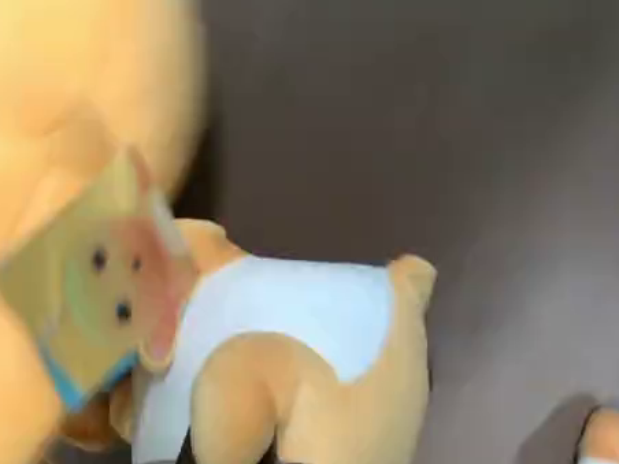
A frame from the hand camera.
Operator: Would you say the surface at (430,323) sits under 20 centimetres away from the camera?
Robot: no
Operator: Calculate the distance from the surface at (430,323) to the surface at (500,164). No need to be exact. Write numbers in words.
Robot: ten centimetres
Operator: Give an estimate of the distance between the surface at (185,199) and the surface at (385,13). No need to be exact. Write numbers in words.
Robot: fifteen centimetres
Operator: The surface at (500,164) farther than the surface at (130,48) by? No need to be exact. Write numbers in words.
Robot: fourteen centimetres
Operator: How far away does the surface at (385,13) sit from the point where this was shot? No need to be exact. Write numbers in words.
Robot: twenty-nine centimetres
